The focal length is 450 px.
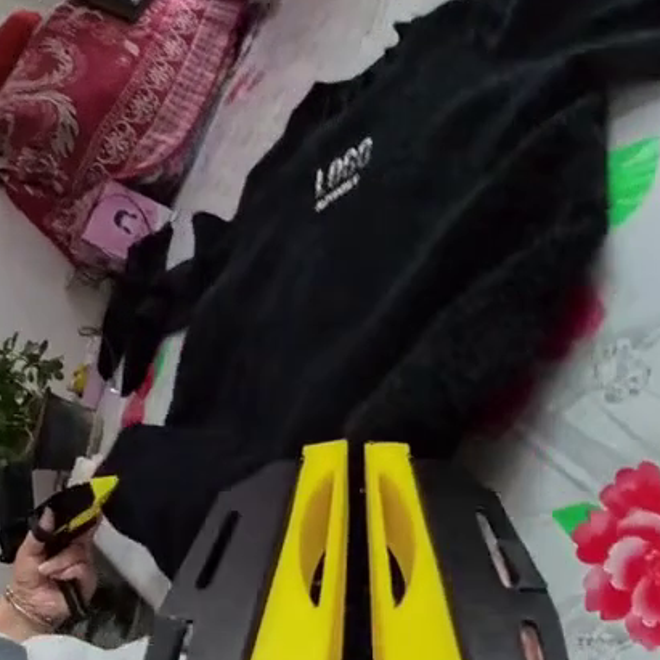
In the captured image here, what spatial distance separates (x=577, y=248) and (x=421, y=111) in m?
0.273

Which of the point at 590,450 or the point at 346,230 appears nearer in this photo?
the point at 590,450

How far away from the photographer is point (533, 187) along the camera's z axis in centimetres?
28.1

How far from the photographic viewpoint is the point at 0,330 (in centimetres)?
157.5

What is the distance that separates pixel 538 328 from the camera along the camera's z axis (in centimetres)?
25.1

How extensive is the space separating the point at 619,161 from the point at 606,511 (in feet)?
0.772

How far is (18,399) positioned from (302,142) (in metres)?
1.113

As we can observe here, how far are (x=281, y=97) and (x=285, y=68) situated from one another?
7.44 inches

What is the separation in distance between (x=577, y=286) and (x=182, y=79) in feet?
5.759

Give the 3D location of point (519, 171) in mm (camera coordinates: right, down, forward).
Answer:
(124, -112, 287)

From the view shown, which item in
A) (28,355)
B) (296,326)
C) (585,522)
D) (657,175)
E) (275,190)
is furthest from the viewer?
(28,355)

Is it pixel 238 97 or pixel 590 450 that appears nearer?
pixel 590 450

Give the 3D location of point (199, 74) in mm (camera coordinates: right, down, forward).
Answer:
(-488, -1013, 1623)

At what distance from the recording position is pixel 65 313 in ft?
5.725

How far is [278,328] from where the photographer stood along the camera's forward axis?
18.77 inches

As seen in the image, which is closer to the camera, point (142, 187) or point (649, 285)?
point (649, 285)

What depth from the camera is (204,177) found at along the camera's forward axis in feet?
4.220

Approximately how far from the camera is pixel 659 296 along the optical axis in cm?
21.9

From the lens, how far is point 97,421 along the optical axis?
123.8 centimetres

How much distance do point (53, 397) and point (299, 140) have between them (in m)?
1.009

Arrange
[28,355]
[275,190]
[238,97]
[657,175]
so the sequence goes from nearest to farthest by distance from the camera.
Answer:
[657,175] → [275,190] → [28,355] → [238,97]

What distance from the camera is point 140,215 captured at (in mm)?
1465

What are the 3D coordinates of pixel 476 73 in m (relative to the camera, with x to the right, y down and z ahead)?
(0.135, -0.255, 0.400)
